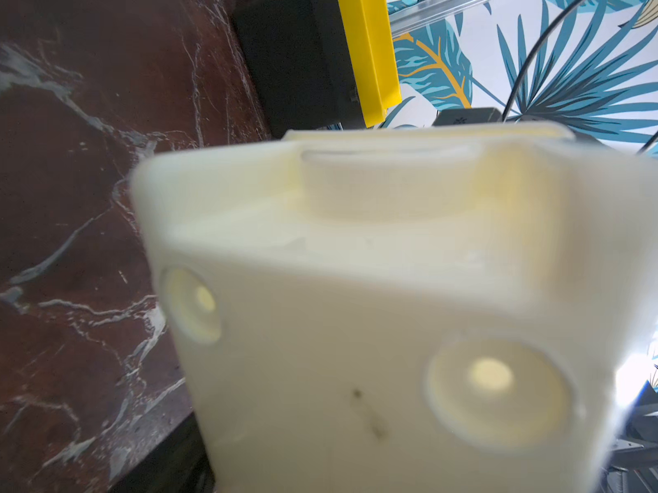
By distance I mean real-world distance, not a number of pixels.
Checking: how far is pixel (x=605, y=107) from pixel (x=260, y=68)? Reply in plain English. It's about 73.7 centimeters.
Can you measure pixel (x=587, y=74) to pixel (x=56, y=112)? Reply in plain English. About 86.9 centimeters, straight-line.
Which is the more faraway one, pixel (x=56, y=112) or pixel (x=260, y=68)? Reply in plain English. Looks like pixel (x=260, y=68).
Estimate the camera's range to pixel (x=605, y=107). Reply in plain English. Roughly 56.7 centimeters from the viewpoint.
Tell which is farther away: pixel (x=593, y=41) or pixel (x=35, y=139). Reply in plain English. The farther one is pixel (x=593, y=41).
